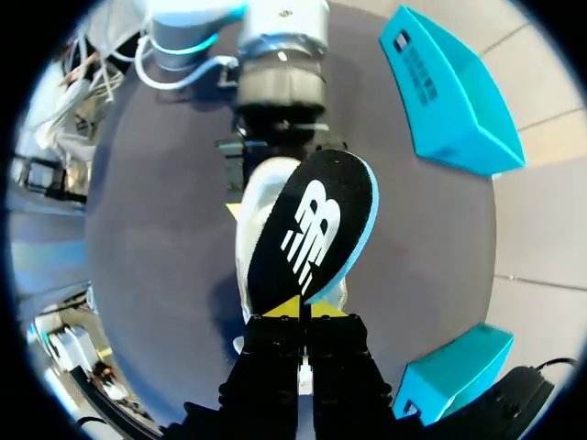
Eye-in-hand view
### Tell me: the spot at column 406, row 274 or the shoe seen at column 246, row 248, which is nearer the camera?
The shoe seen at column 246, row 248 is closer to the camera.

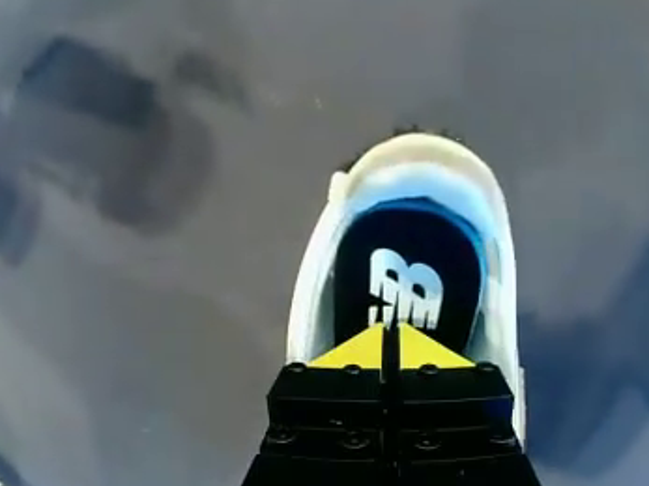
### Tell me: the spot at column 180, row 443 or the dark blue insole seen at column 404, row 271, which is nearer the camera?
The dark blue insole seen at column 404, row 271 is closer to the camera.

